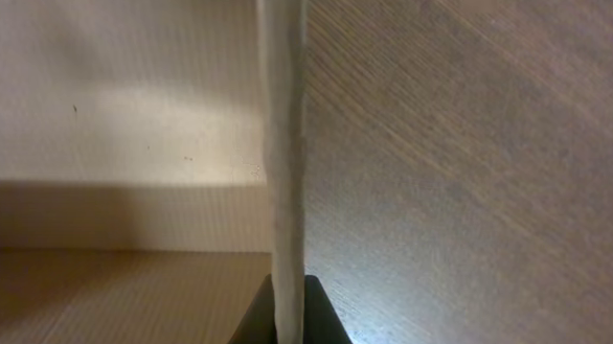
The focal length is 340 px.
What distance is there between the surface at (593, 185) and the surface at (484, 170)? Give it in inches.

They're about 3.4 in apart.

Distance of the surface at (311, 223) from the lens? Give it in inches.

Estimated at 10.2 in.

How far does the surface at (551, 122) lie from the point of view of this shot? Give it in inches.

Close to 10.2 in.

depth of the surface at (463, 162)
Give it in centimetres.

Roughly 26.0 cm.

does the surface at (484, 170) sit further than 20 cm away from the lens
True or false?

true

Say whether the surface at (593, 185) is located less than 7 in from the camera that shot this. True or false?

false

